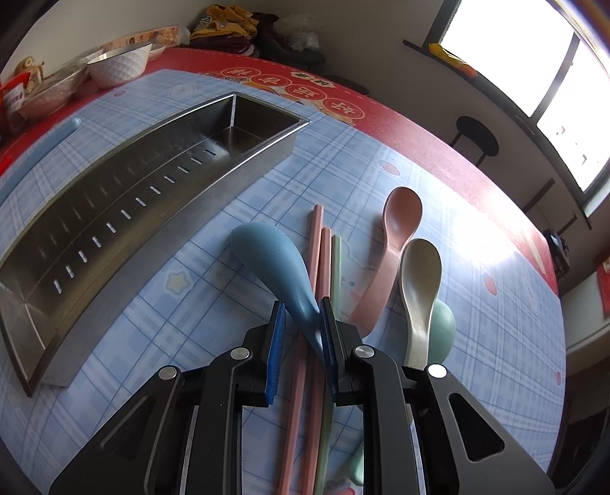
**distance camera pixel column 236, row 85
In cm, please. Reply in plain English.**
Its depth is about 30 centimeters.

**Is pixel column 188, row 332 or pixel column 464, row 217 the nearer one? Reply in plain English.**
Pretty sure it's pixel column 188, row 332.

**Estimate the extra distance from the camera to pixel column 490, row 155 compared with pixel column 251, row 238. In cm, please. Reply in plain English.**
62 centimeters behind.

